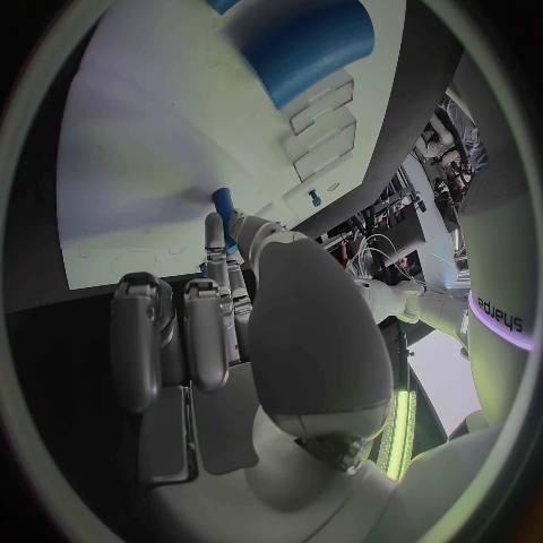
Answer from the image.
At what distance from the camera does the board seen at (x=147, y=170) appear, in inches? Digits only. 3.1
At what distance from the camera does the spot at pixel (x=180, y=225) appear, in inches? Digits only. 6.0
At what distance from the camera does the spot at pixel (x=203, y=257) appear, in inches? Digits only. 10.1
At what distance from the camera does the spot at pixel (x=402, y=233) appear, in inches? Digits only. 42.9
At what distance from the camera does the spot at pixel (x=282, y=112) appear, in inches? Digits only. 3.5
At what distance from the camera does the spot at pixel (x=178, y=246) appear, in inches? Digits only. 7.3
